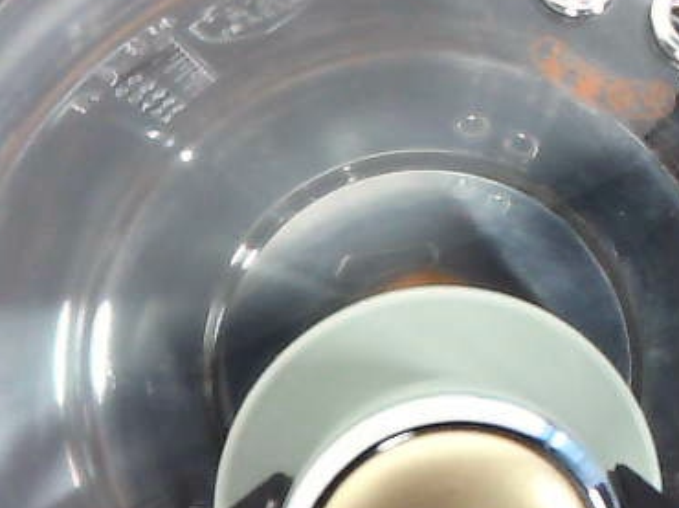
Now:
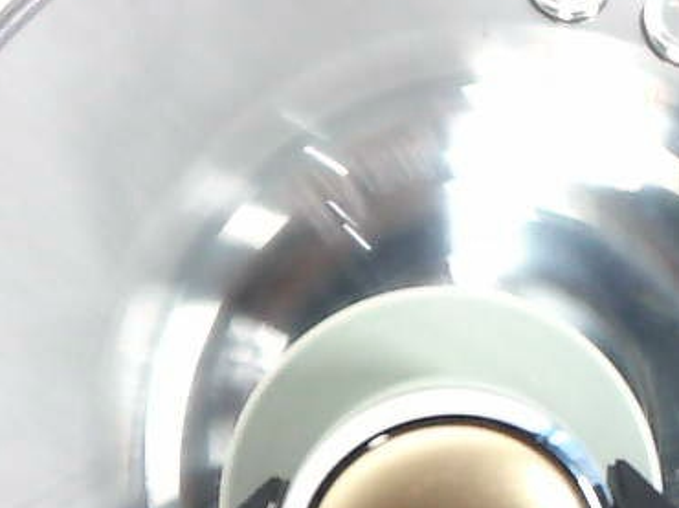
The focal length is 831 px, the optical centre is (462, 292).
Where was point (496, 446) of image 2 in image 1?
moved
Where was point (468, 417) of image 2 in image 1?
moved
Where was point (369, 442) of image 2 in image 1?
moved
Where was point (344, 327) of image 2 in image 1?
moved
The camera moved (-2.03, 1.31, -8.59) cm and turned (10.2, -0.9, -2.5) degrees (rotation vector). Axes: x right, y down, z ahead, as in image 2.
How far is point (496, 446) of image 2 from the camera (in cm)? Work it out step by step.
In image 1: it moved, so can't triangulate
Estimated depth ≈ 10.1 cm
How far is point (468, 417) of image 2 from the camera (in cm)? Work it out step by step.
In image 1: it moved, so can't triangulate
Estimated depth ≈ 10.1 cm
